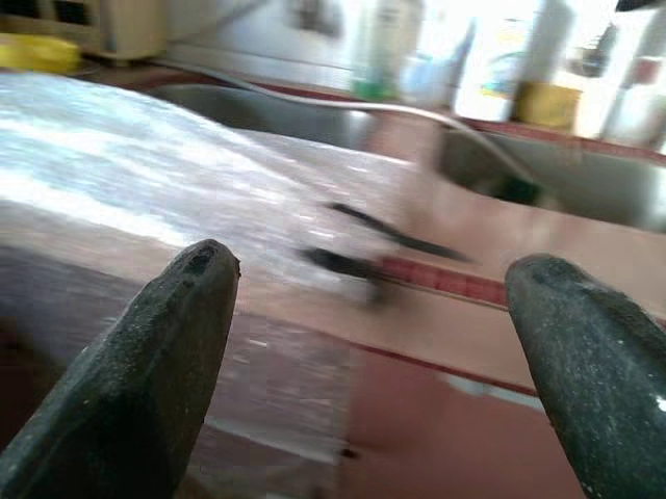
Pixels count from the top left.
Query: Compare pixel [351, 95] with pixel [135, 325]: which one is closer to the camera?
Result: Pixel [135, 325].
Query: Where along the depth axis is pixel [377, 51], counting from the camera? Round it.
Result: 71 cm.
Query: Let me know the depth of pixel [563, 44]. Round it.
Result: 67 cm.
